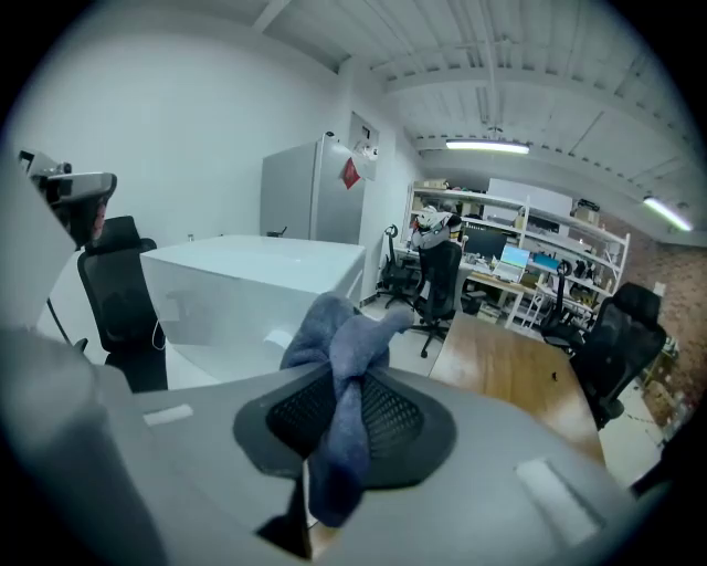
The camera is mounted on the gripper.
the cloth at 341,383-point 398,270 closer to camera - the cloth at 341,383
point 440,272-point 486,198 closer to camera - point 440,272
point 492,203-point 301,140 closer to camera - point 301,140
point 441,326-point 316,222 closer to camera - point 316,222
